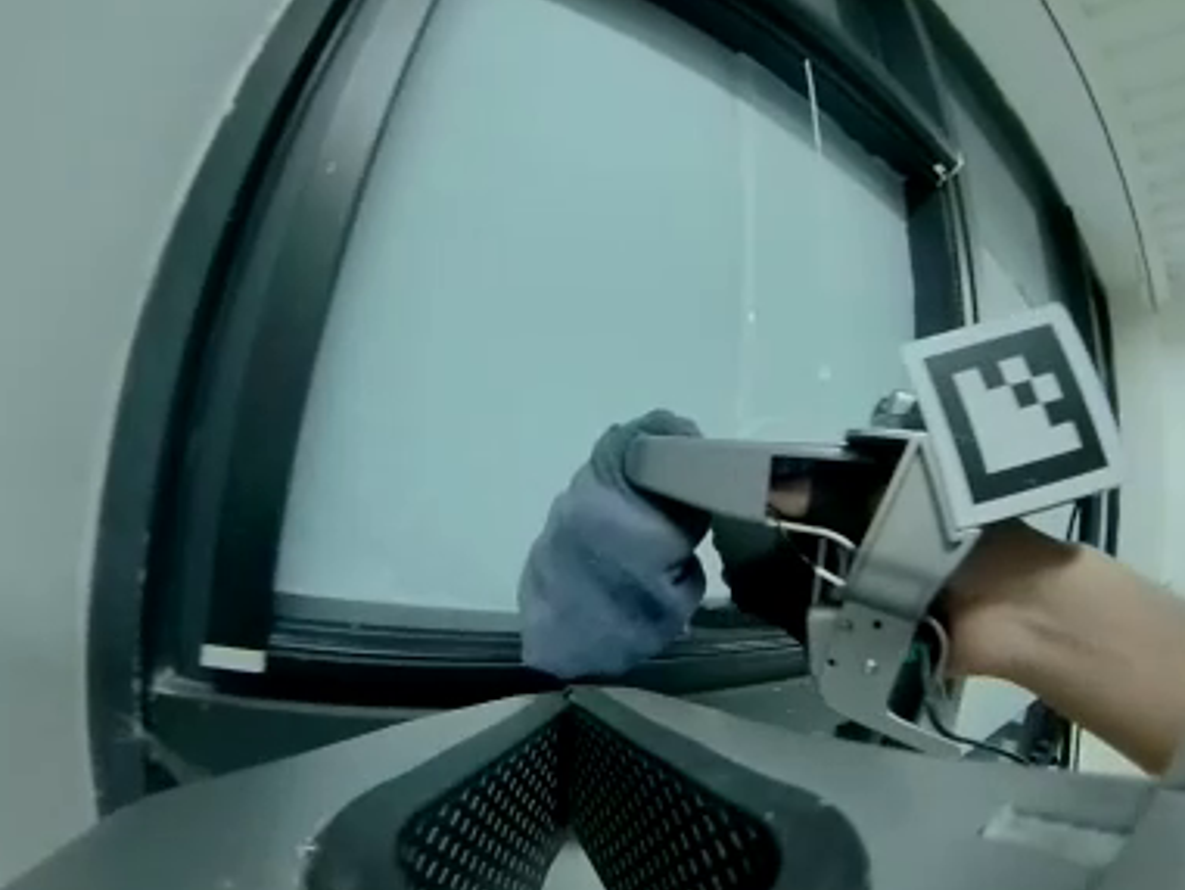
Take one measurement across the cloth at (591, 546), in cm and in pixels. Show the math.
Real span ≈ 7.8 cm
Edges: (533, 546), (698, 546)
Span in pixels = 698 − 533 = 165 px
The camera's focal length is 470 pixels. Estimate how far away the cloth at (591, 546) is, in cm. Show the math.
Depth = focal length × real span ÷ span in pixels = 470 × 7.8 ÷ 165 = 22.2 cm
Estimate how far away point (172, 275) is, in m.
0.204
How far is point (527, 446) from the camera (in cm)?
37.4
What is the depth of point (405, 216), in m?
0.344
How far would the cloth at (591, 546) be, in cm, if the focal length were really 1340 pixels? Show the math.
Depth = focal length × real span ÷ span in pixels = 1340 × 7.8 ÷ 165 = 63.3 cm
